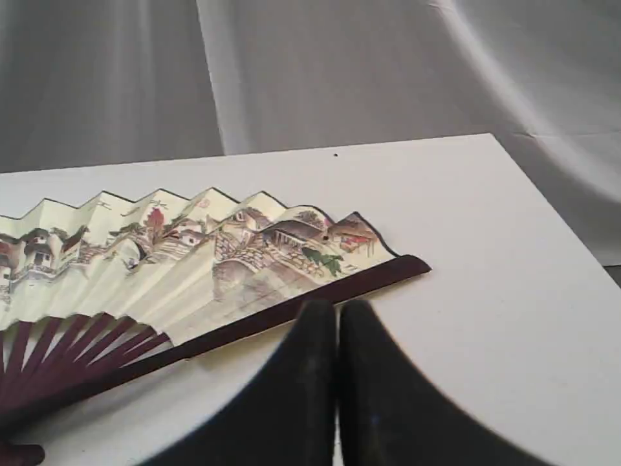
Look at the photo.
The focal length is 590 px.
the surface at x=57, y=412–the surface at x=451, y=129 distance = 4.1 ft.
the surface at x=333, y=375 to the surface at x=242, y=101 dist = 4.3 ft.
front-most of the surface at x=343, y=364, the surface at x=85, y=57 = The surface at x=343, y=364.
Euclidean distance the surface at x=539, y=78 to the surface at x=85, y=57 = 3.5 ft.
which farther the surface at x=333, y=375 or the surface at x=57, y=412 = The surface at x=57, y=412.
